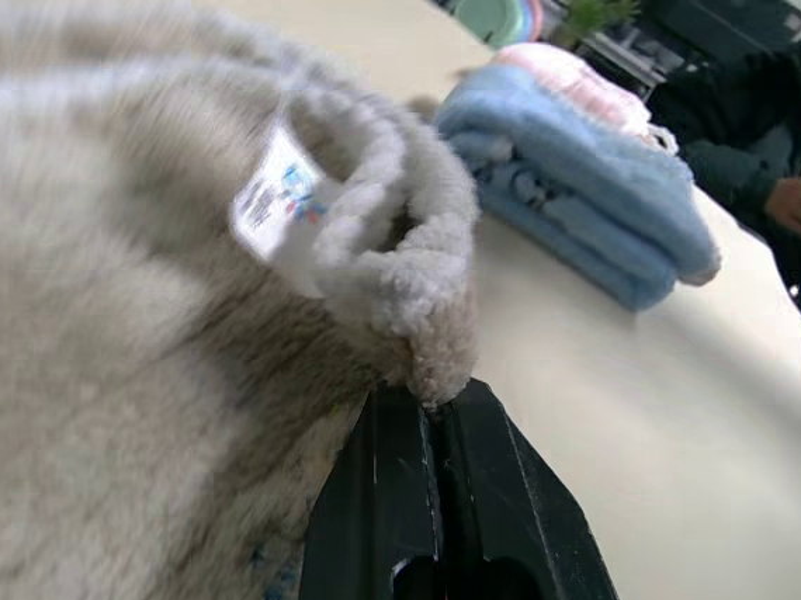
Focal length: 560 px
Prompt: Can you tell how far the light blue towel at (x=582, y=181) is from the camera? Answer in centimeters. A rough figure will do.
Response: The light blue towel at (x=582, y=181) appears at a camera distance of 26 centimeters.

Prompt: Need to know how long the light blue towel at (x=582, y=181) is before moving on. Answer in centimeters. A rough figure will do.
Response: The true length of the light blue towel at (x=582, y=181), not its pixel size, is 15 centimeters.

